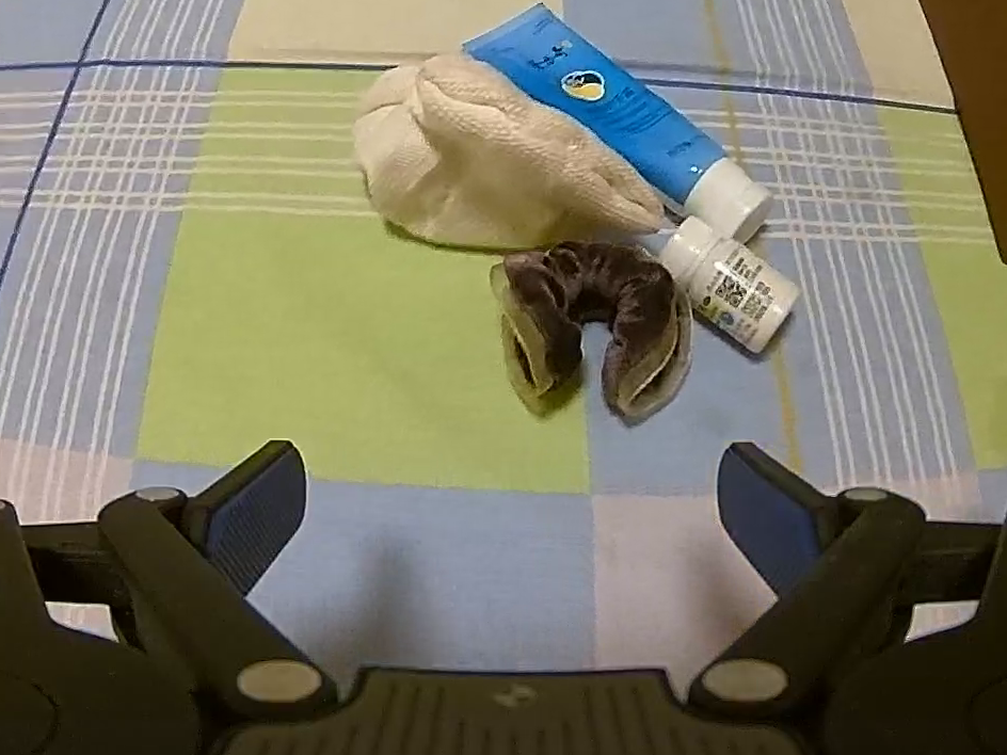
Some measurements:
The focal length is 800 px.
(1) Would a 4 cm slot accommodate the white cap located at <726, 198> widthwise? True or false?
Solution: True.
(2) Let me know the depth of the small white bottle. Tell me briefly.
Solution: The small white bottle sits about 25.6 cm away.
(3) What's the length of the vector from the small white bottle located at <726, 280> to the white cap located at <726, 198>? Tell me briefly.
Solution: Somewhere around 3.3 cm.
